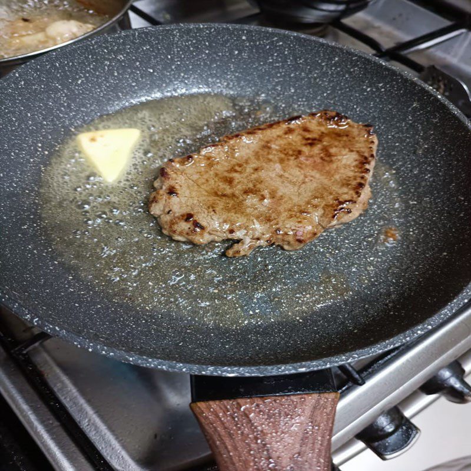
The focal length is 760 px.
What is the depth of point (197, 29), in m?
0.554
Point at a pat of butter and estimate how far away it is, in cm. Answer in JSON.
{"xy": [109, 149], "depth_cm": 50.6}
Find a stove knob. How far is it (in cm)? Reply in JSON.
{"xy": [390, 434], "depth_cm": 45.0}
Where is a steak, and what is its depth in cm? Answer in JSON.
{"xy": [269, 183], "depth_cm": 47.2}
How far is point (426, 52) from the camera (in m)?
0.672
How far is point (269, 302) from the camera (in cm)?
44.4
